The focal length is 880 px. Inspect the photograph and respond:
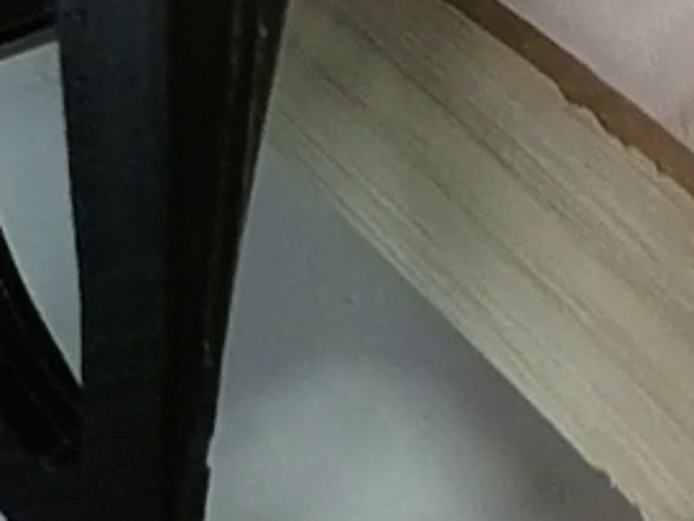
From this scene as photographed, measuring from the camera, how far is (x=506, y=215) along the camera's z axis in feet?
0.462

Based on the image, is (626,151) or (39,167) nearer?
(626,151)

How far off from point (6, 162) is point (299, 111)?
13.1cm

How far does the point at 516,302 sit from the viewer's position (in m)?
0.145

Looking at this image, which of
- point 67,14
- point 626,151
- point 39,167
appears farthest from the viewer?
point 39,167

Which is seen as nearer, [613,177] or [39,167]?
[613,177]

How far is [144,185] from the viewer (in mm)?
70

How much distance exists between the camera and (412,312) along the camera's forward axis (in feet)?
0.857

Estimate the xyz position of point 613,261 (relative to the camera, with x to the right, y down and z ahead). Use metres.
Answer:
(0.041, 0.000, 0.130)

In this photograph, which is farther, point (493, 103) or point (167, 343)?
point (493, 103)

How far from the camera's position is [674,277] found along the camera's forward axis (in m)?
0.123

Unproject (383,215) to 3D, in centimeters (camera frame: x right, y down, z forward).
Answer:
(0.7, -0.8, 15.9)

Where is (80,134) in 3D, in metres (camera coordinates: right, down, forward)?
(-0.021, -0.010, 0.068)

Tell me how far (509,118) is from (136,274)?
0.254 feet

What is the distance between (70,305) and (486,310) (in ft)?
0.408

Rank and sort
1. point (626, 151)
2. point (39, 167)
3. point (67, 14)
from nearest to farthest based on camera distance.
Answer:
point (67, 14), point (626, 151), point (39, 167)

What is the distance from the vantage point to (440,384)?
246 millimetres

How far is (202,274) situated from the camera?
0.078 meters

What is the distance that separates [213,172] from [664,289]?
0.078m

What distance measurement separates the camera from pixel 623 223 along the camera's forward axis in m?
0.126

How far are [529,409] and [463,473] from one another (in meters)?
0.033

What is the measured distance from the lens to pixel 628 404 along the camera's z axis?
0.136m

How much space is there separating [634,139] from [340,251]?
0.155m
